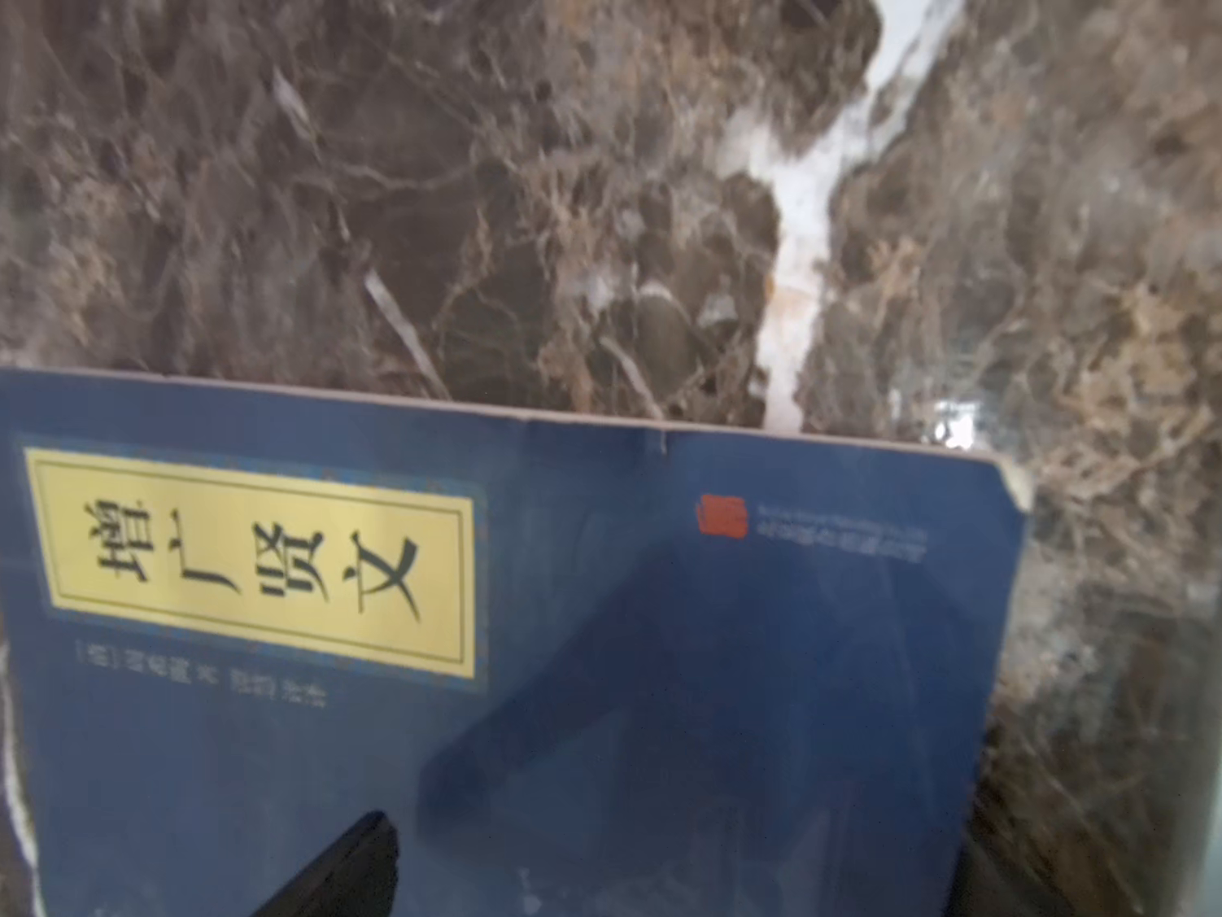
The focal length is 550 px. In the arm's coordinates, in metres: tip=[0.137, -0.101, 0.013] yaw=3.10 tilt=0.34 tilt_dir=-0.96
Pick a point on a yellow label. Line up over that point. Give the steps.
Yellow label: pixel (332, 567)
Spot straight below the gripper: (648, 801)
Gap right in the picture ≈ -0.057 m
Gap up in the picture ≈ 0.037 m
Picture right, in the arm's axes = (cos(yaw), sin(yaw)) = (cos(3.10), sin(3.10)) = (-0.999, 0.042)
Picture up, in the arm's axes = (-sin(yaw), cos(yaw)) = (-0.042, -0.999)
Move = gap right × picture right + gap up × picture up = -0.057 × (-0.999, 0.042) + 0.037 × (-0.042, -0.999) = (0.055, -0.039) m
Target = tip + move = (0.137, -0.101) + (0.055, -0.039) = (0.192, -0.140) m
Length of the move = √(0.055² + (-0.039)²) = 0.067 m
Lined up before moving (within 0.02 m)? 0.067 ≥ 0.02, so no
